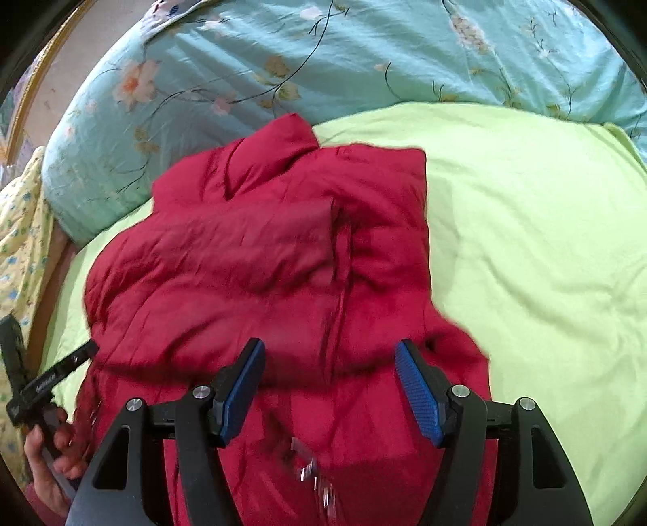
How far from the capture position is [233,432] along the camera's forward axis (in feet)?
0.215

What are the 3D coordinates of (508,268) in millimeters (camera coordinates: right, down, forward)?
(140, -8, 156)

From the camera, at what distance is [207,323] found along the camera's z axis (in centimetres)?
14.6

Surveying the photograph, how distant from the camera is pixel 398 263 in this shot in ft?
0.512

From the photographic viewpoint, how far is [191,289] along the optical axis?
15.6 cm

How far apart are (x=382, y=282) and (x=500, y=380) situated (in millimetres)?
104

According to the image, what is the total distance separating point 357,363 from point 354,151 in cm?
16.1

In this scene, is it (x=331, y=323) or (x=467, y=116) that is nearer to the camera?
(x=331, y=323)

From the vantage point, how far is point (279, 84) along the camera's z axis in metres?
0.274

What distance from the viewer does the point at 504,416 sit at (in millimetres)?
61

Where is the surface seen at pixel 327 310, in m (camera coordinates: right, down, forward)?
(0.000, 0.019, 0.141)

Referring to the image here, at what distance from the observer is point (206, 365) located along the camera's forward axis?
14.0cm

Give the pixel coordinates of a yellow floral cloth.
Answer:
(20,251)

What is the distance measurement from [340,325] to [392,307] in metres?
0.034

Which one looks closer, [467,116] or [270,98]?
[467,116]

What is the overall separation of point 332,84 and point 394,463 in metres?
0.412

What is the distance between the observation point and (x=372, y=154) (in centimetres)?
18.3

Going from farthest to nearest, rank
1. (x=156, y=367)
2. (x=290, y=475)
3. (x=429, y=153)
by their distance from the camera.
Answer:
(x=429, y=153)
(x=156, y=367)
(x=290, y=475)
